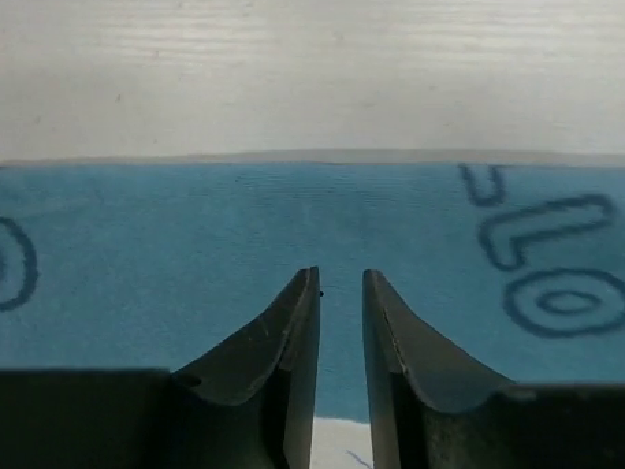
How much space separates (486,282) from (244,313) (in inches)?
4.37

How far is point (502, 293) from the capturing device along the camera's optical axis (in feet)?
0.716

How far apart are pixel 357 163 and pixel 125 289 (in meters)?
0.133

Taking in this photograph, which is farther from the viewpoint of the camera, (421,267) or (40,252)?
(40,252)

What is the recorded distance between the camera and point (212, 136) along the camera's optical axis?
0.767 feet

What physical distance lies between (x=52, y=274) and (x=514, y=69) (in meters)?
0.236

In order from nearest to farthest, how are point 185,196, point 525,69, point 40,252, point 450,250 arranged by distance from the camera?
point 525,69
point 450,250
point 185,196
point 40,252

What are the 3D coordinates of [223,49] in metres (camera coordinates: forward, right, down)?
(0.222, -0.037, -0.076)

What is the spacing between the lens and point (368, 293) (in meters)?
0.125

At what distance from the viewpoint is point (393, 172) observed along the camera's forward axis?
0.218 m

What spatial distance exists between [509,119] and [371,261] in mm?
81

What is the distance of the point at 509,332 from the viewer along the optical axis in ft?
0.729

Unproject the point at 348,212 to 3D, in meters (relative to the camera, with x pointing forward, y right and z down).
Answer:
(0.226, 0.015, -0.009)

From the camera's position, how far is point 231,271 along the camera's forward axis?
24.9 cm

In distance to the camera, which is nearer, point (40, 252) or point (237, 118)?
point (237, 118)

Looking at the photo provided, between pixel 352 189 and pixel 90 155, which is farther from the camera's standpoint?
pixel 90 155

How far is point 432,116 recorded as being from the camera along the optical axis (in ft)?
0.683

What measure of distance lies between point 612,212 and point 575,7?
0.078 m

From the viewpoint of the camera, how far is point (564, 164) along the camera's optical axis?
0.658 ft

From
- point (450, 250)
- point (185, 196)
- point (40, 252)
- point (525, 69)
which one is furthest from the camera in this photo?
point (40, 252)

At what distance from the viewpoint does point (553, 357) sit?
0.220 metres

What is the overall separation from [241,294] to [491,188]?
12.1cm

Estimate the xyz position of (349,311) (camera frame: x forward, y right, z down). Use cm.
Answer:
(23.9, 1.6, 3.4)
